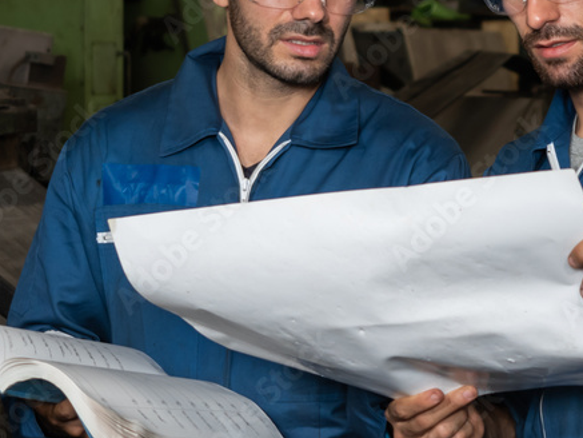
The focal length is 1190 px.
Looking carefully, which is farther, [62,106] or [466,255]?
[62,106]

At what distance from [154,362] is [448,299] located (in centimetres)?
51

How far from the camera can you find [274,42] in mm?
1457

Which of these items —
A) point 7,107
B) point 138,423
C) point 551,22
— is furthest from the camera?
point 7,107

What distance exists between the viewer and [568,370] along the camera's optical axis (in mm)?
944

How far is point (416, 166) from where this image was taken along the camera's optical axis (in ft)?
4.86

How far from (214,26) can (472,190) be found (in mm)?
3182

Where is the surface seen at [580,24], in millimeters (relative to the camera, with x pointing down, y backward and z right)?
(-197, -1205, 294)

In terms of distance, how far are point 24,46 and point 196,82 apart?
1702 millimetres

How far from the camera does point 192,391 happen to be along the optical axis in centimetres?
123

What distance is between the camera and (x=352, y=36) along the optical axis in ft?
14.7

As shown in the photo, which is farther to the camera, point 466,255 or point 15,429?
point 15,429

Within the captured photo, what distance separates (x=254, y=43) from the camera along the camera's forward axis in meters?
1.47

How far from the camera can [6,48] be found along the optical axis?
3.08 meters

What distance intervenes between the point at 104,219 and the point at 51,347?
33 centimetres

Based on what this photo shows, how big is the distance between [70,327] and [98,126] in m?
0.27

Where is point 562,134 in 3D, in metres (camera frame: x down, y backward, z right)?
(-0.09, -1.30, 0.30)

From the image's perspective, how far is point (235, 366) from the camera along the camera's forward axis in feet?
4.57

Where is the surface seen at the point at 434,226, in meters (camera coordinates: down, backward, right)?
(0.01, -0.84, 0.10)

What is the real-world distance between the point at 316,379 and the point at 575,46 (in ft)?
1.58

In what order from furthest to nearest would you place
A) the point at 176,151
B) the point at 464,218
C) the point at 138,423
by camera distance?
the point at 176,151 > the point at 138,423 > the point at 464,218

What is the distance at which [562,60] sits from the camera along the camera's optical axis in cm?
122

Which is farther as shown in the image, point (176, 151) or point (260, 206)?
point (176, 151)
